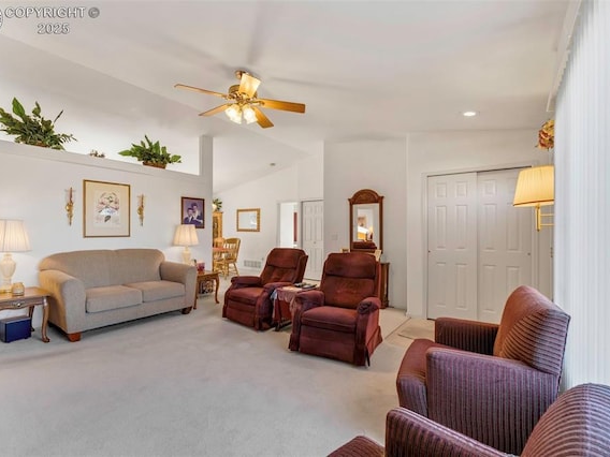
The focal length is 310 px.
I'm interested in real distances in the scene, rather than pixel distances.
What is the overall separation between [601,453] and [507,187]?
3.83 meters

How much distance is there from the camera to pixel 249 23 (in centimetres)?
228

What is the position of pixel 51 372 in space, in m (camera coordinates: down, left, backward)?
(1.21, 2.12, -2.62)

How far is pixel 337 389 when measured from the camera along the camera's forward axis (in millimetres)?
2402

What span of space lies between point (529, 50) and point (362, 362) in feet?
8.96

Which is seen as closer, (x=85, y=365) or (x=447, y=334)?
(x=447, y=334)

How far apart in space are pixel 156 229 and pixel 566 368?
16.7ft

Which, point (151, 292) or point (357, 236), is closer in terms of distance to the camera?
point (151, 292)

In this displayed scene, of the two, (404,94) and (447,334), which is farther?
(404,94)

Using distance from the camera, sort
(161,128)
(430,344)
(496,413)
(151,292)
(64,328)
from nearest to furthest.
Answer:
(496,413) → (430,344) → (64,328) → (151,292) → (161,128)

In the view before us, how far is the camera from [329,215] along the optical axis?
223 inches

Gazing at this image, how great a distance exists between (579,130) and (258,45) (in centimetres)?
228

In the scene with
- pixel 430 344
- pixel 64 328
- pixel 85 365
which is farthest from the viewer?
pixel 64 328

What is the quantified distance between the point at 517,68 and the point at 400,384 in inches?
98.1

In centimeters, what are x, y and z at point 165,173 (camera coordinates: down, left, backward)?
(-89, 224, -505)

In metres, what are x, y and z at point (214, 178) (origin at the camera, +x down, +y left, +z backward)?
(-1.33, 2.42, -8.34)

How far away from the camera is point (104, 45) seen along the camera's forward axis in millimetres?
2904

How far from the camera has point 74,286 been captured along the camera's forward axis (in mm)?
3328

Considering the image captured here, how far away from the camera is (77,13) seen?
8.11ft

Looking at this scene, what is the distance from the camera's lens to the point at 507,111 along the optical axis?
127 inches

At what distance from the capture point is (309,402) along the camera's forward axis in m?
2.22

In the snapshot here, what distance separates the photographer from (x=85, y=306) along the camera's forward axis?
3.41 metres

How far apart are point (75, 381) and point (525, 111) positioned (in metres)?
4.80
